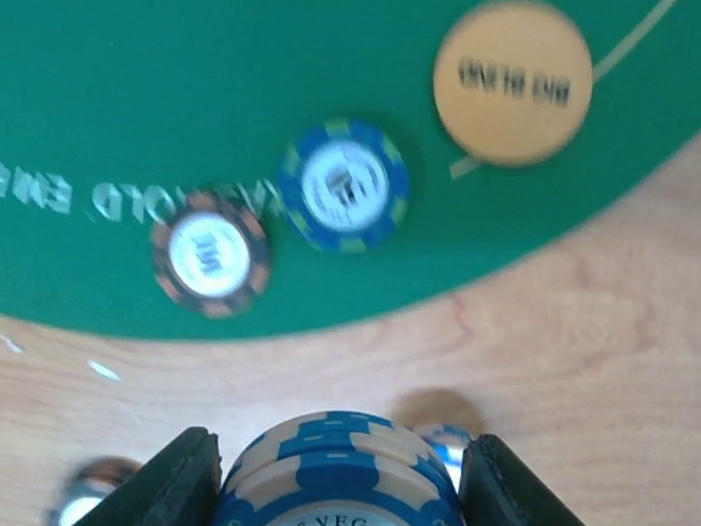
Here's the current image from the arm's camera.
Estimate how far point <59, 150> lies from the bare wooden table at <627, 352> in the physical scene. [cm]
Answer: 20.7
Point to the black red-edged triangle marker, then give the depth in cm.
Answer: Black red-edged triangle marker not found.
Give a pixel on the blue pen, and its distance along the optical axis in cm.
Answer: Not in view.
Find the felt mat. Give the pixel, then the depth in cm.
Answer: <165, 51>, 18.6 cm
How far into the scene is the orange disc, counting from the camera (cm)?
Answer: 17.7
